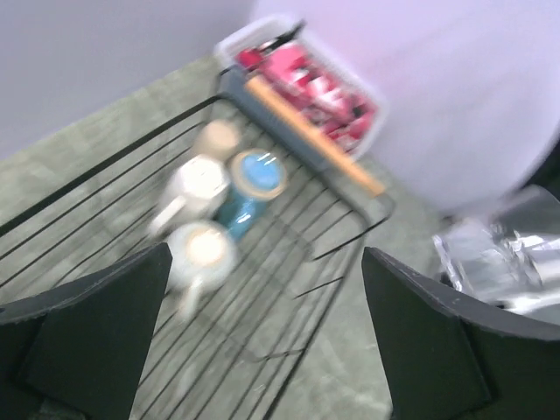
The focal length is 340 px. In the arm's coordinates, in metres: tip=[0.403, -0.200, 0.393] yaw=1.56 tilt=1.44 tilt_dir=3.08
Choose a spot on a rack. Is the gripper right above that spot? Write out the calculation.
Rack: pixel (226, 363)
Spot straight below the gripper: (164, 363)
Offset right in the image ~ 0.085 m
Offset up in the image ~ 0.007 m
Image right, in the arm's axes = (cos(yaw), sin(yaw)) = (cos(1.56), sin(1.56)) = (0.011, 1.000)
Image up, in the arm's axes = (-sin(yaw), cos(yaw)) = (-1.000, 0.011)
Move = offset right * image right + offset up * image up = 0.085 * (0.011, 1.000) + 0.007 * (-1.000, 0.011) = (-0.006, 0.085) m
Goal = tip + move = (0.403, -0.200) + (-0.006, 0.085) = (0.397, -0.115) m
Distance to move = sqrt((-0.006)**2 + 0.085**2) = 0.085 m
Lined up (within 0.02 m)? 0.085 >= 0.02, so no
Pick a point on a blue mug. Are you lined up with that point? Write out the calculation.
Blue mug: pixel (259, 178)
Spot straight below the gripper: (164, 363)
Offset right in the image ~ 0.073 m
Offset up in the image ~ 0.229 m
Image right, in the arm's axes = (cos(yaw), sin(yaw)) = (cos(1.56), sin(1.56)) = (0.011, 1.000)
Image up, in the arm's axes = (-sin(yaw), cos(yaw)) = (-1.000, 0.011)
Move = offset right * image right + offset up * image up = 0.073 * (0.011, 1.000) + 0.229 * (-1.000, 0.011) = (-0.228, 0.076) m
Goal = tip + move = (0.403, -0.200) + (-0.228, 0.076) = (0.175, -0.124) m
Distance to move = sqrt((-0.228)**2 + 0.076**2) = 0.240 m
Lined up (within 0.02 m)? 0.240 >= 0.02, so no
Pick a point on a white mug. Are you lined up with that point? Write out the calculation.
White mug: pixel (195, 192)
Spot straight below the gripper: (164, 363)
Offset right in the image ~ -0.010 m (measured parallel to the ground, though from here the point appears right of the landing spot)
Offset up in the image ~ 0.188 m
Image right, in the arm's axes = (cos(yaw), sin(yaw)) = (cos(1.56), sin(1.56)) = (0.011, 1.000)
Image up, in the arm's axes = (-sin(yaw), cos(yaw)) = (-1.000, 0.011)
Move = offset right * image right + offset up * image up = -0.010 * (0.011, 1.000) + 0.188 * (-1.000, 0.011) = (-0.188, -0.008) m
Goal = tip + move = (0.403, -0.200) + (-0.188, -0.008) = (0.215, -0.208) m
Distance to move = sqrt((-0.188)**2 + (-0.008)**2) = 0.188 m
Lined up (within 0.02 m)? 0.188 >= 0.02, so no
